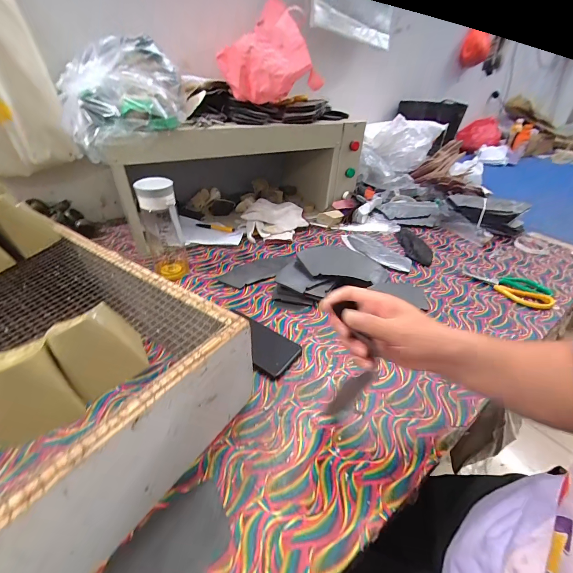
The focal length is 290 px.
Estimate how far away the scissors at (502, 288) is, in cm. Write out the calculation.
Opposite edges: (461, 271), (555, 302)
Physical size across the line of sight ≈ 22.5 cm
Size in the image = sqrt((555 - 461)^2 + (302 - 271)^2) = 99 px
Distance from the camera = focal length * physical size / size in the image = 290 * 22.5 / 99 = 65.9 cm
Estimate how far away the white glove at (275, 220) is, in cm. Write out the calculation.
Opposite edges: (241, 219), (303, 217)
Physical size across the line of sight ≈ 18.0 cm
Size in the image = sqrt((303 - 241)^2 + (219 - 217)^2) = 62 px
Distance from the camera = focal length * physical size / size in the image = 290 * 18.0 / 62 = 84.2 cm
